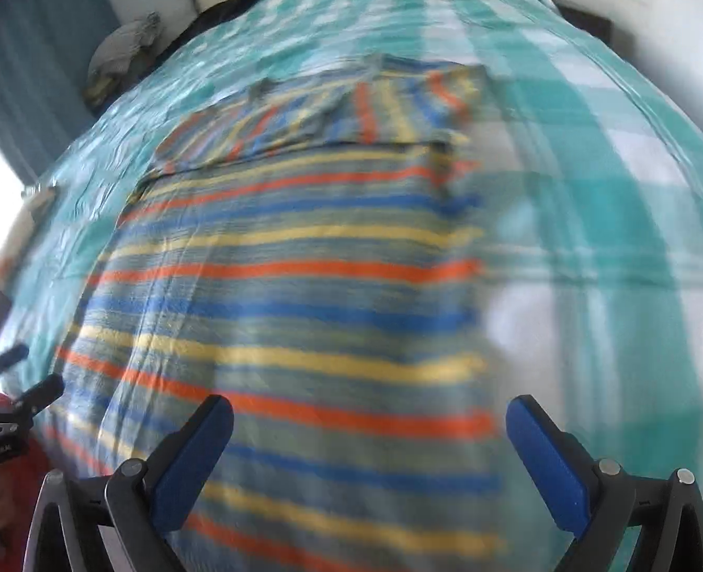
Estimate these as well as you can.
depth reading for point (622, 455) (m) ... 0.097
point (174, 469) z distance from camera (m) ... 0.063
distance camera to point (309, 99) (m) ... 0.312
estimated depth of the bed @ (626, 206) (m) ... 0.164
